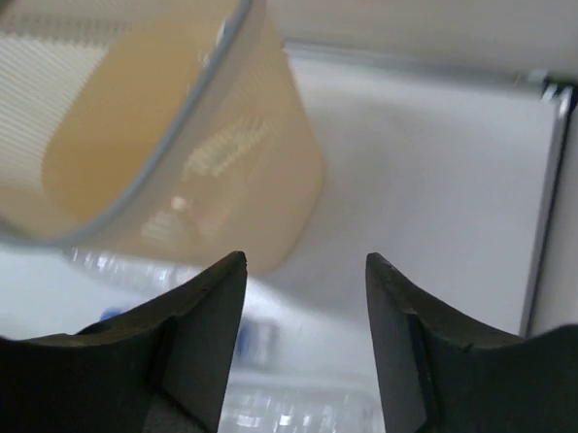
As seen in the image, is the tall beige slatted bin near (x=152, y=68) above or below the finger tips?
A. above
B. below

A

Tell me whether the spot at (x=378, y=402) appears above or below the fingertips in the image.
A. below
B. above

A

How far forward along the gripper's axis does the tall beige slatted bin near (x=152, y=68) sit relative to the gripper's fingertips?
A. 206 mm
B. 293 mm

B

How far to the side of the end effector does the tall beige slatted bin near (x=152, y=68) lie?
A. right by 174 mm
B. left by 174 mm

B

